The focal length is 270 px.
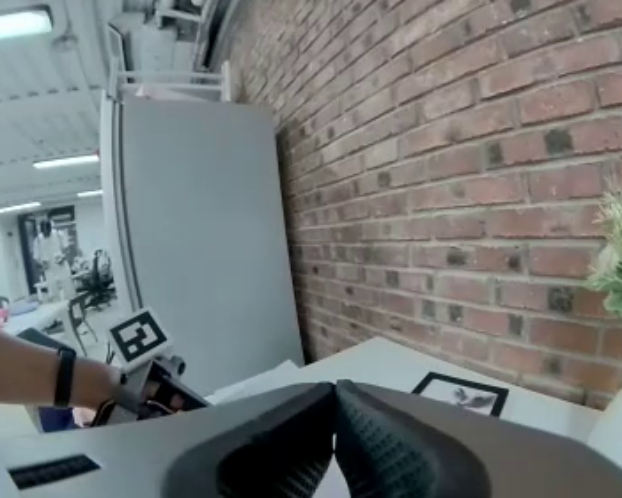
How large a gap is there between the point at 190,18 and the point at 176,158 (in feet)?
4.950

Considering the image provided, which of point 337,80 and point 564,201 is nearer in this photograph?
point 564,201

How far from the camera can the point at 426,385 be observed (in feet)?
1.429

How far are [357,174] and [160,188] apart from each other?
0.579m

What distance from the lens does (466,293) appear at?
466 millimetres

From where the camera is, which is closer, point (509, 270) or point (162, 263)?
point (509, 270)

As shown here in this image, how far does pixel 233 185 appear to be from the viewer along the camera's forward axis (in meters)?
0.871

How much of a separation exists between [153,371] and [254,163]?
77.3cm

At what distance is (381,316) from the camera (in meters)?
0.693

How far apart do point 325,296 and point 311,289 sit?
0.094m

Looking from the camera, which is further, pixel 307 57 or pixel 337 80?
pixel 307 57

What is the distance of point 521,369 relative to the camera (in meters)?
0.376

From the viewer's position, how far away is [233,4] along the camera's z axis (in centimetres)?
145.1

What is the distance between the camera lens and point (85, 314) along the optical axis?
3772 millimetres

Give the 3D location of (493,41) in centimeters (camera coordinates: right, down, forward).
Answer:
(30.5, -35.9, 33.2)

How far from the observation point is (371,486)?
0.071 m

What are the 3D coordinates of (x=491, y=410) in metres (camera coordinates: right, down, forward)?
(0.277, 0.254, 0.329)

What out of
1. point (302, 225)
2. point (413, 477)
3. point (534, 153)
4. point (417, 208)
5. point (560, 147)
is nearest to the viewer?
point (413, 477)

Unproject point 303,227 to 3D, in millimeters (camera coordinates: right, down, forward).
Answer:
(-27, -78, 990)

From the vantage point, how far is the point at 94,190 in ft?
14.759

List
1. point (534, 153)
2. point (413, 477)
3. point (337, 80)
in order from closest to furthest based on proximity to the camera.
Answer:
point (413, 477)
point (534, 153)
point (337, 80)

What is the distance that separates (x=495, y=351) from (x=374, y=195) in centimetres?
44.2

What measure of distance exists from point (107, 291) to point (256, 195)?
5.011 meters
